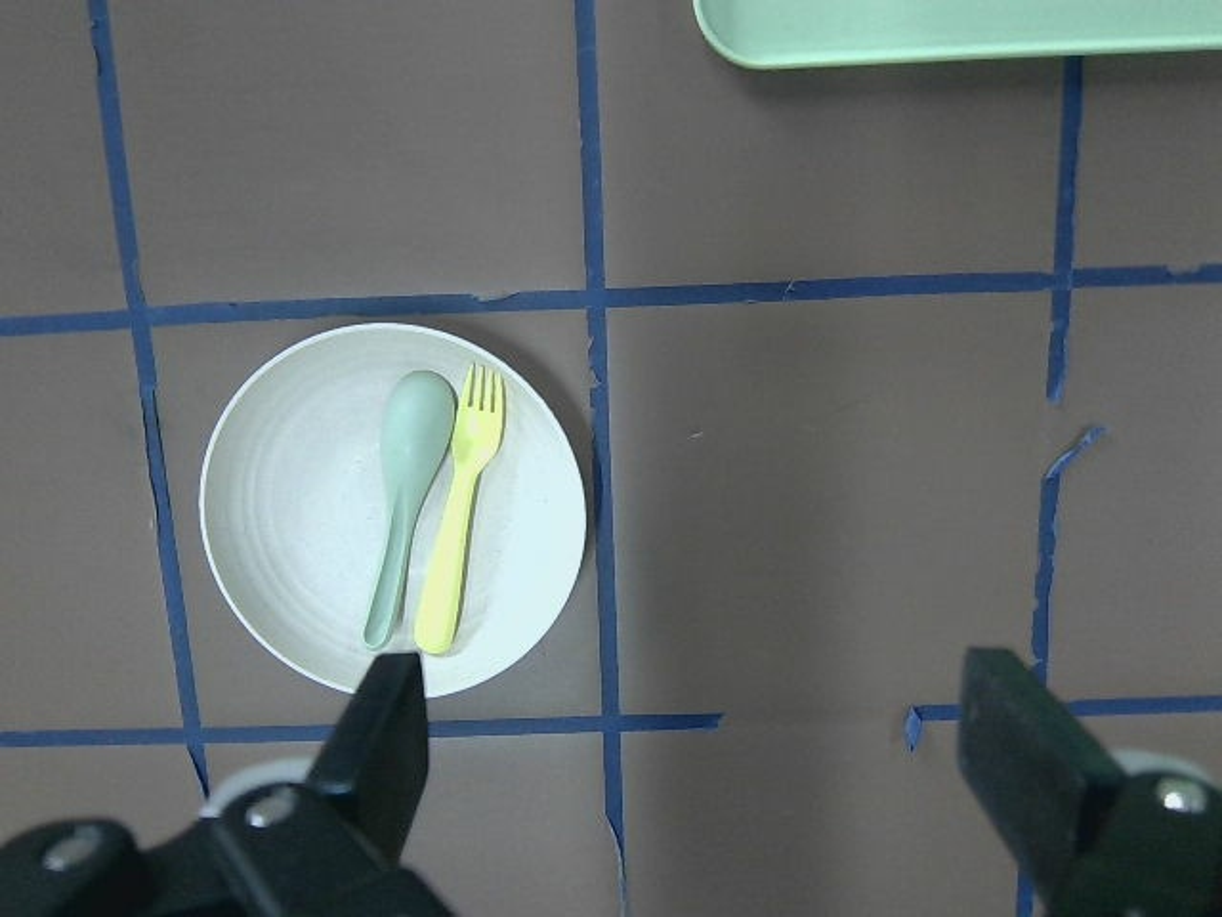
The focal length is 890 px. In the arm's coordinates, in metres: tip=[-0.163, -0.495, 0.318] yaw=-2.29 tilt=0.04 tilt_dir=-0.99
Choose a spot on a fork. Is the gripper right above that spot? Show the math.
Fork: pixel (482, 402)
Spot straight below the gripper: (655, 431)
Offset right in the picture ≈ -0.089 m
Offset up in the picture ≈ 0.019 m
Picture right, in the arm's axes = (cos(yaw), sin(yaw)) = (cos(-2.29), sin(-2.29)) = (-0.659, -0.752)
Picture up, in the arm's axes = (-sin(yaw), cos(yaw)) = (0.752, -0.659)
Move = offset right × picture right + offset up × picture up = -0.089 × (-0.659, -0.752) + 0.019 × (0.752, -0.659) = (0.073, 0.054) m
Goal = tip + move = (-0.163, -0.495) + (0.073, 0.054) = (-0.090, -0.441) m
Distance to move = √(0.073² + 0.054²) = 0.091 m
Lined up (within 0.02 m)? 0.091 ≥ 0.02, so no
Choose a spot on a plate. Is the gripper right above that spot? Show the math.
Plate: pixel (291, 478)
Spot straight below the gripper: (655, 431)
Offset right in the picture ≈ -0.196 m
Offset up in the picture ≈ -0.021 m
Picture right, in the arm's axes = (cos(yaw), sin(yaw)) = (cos(-2.29), sin(-2.29)) = (-0.659, -0.752)
Picture up, in the arm's axes = (-sin(yaw), cos(yaw)) = (0.752, -0.659)
Move = offset right × picture right + offset up × picture up = -0.196 × (-0.659, -0.752) + (-0.021) × (0.752, -0.659) = (0.113, 0.161) m
Goal = tip + move = (-0.163, -0.495) + (0.113, 0.161) = (-0.050, -0.334) m
Distance to move = √(0.113² + 0.161²) = 0.197 m
Lined up (within 0.02 m)? 0.197 ≥ 0.02, so no
